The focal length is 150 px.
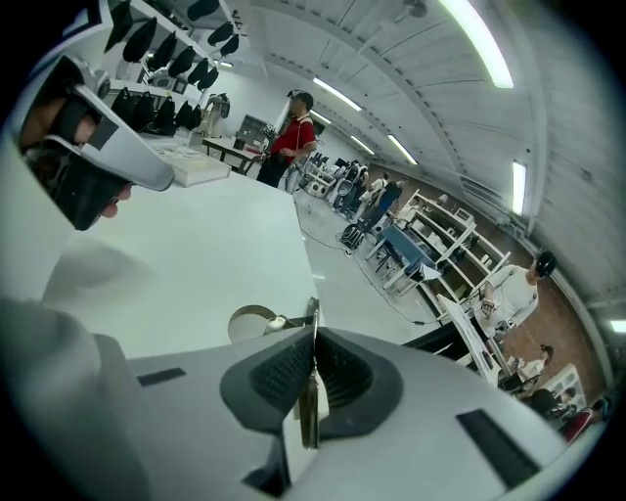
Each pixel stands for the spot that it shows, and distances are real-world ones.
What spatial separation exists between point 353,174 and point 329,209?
3.717 ft

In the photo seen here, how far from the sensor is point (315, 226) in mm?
2572

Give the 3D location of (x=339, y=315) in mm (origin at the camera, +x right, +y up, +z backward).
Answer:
(226, -573, -1322)

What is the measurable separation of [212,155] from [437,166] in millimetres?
5850

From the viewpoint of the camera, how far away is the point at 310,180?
13.778 feet

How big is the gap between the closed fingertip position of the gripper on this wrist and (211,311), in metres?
0.106

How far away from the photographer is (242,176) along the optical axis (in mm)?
444

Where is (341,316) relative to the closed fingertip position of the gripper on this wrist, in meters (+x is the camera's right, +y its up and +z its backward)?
(0.252, -0.531, -1.216)

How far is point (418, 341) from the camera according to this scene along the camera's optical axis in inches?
34.34

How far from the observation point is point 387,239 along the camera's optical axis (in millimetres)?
2292

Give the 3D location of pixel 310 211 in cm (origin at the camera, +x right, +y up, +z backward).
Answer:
(-10.9, 89.6, -302.4)

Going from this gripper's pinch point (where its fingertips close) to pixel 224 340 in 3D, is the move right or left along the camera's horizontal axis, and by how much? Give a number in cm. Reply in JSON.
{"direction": "left", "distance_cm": 8.2}

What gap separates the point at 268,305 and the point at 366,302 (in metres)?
1.704

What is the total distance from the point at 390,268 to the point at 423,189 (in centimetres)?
320.5

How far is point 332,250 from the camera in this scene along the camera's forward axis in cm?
219.6

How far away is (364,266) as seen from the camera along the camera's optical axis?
7.782ft

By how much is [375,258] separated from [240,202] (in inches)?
117.03

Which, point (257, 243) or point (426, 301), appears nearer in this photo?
point (257, 243)

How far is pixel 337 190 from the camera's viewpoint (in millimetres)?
3864

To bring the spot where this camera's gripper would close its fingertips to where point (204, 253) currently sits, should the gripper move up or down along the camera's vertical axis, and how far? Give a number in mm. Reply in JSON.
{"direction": "up", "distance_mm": 54}

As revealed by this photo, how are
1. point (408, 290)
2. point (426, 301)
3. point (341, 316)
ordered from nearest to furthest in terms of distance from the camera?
point (341, 316) < point (408, 290) < point (426, 301)

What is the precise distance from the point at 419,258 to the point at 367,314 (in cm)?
105.4

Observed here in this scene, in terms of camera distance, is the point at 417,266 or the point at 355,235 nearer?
the point at 417,266

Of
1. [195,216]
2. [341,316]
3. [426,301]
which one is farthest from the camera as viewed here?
[426,301]

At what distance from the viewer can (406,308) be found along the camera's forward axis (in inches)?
81.12

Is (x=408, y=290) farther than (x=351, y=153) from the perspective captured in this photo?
No

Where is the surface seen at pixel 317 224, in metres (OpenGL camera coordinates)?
(0.030, 0.552, -2.682)
